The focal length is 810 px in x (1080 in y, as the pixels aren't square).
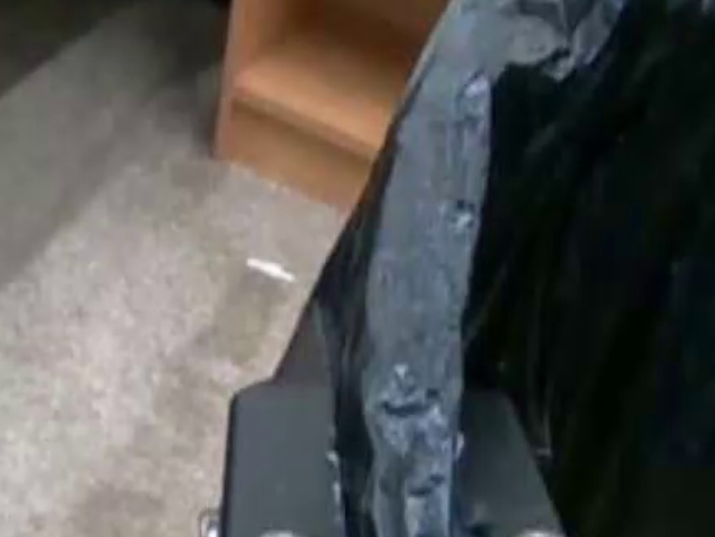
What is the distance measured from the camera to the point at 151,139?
0.847 metres

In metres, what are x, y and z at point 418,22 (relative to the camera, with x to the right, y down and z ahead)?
(0.075, -0.232, 1.063)

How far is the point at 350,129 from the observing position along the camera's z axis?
0.823m

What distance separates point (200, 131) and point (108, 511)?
0.440 metres

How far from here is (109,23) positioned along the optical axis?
39.60 inches

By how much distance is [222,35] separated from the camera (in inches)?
42.07

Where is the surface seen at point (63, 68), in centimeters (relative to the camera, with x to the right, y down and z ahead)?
(-33.2, -16.9, 90.3)

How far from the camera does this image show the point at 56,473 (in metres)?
0.522

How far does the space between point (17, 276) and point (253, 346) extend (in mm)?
200

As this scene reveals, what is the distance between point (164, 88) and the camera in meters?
0.929

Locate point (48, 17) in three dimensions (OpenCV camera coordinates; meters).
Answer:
(-0.376, -0.229, 0.976)

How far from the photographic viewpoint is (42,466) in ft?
1.715

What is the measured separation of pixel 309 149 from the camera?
2.757 ft

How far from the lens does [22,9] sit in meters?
0.972

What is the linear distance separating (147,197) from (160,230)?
0.149 feet
